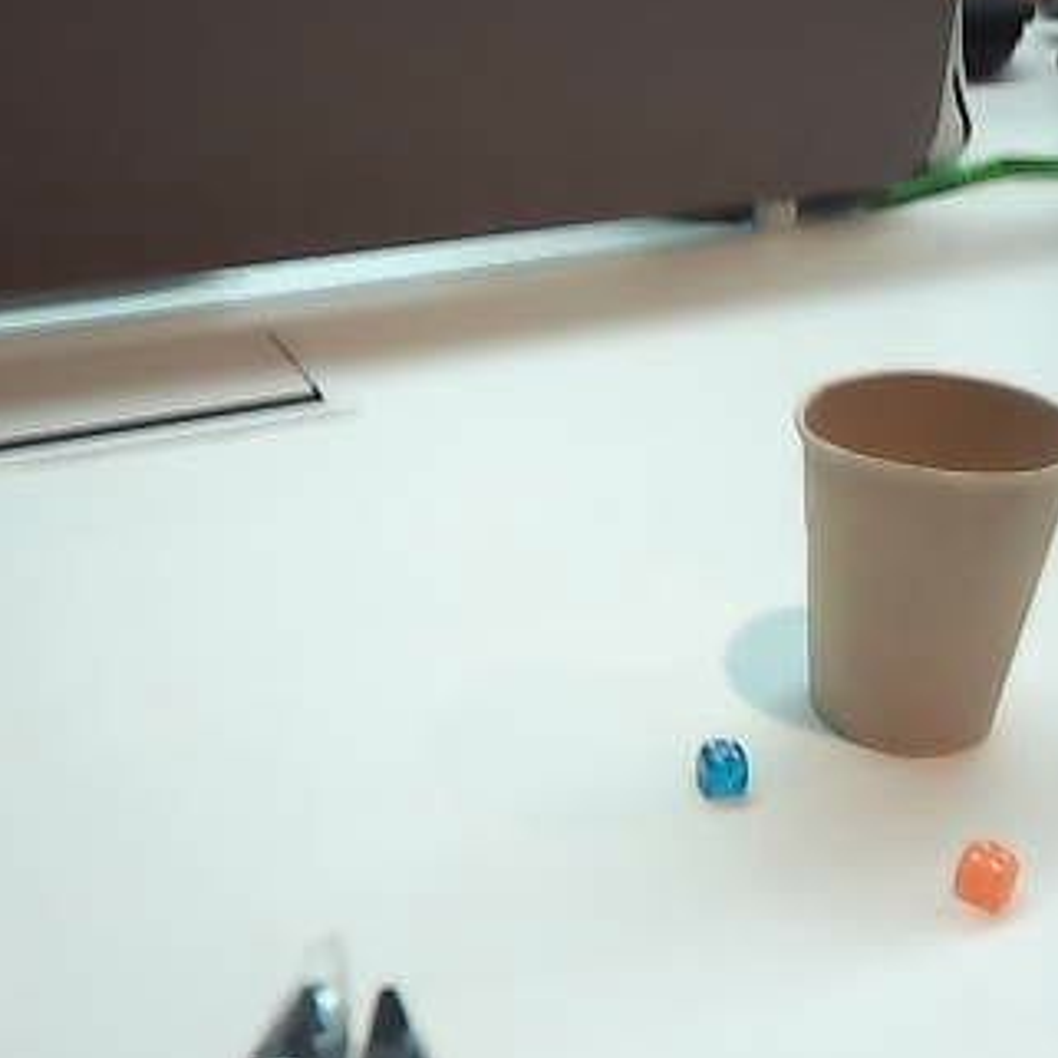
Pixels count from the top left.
[request] To put the tan paper cup @ (940,476) dead centre, is aiming the camera a bit more to the left the correct fix?
[reply] No
[request] Starting from the centre of the picture, which direction leads toward the tan paper cup @ (940,476), left or right?
[reply] Right
[request] If this photo were rotated 180 degrees, which would then sit nearer the top edge, the tan paper cup @ (940,476) or the small orange die @ (983,875)?
[reply] The small orange die
[request] If you cut the picture in two and binned the half with the small orange die @ (983,875), which half, right or left, did you bin?
[reply] Right
